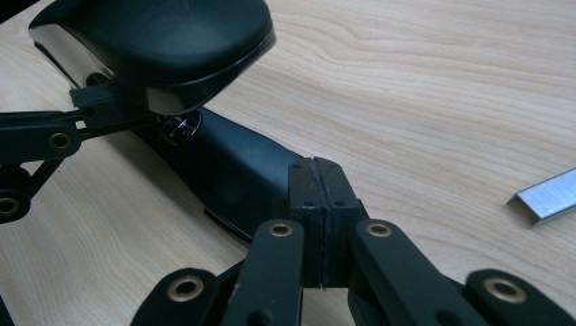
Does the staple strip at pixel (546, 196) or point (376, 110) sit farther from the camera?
The more distant is point (376, 110).
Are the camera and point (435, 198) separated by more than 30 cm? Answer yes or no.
no
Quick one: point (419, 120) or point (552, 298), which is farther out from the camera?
Point (419, 120) is further.
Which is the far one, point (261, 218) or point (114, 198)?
Point (114, 198) lies farther out.
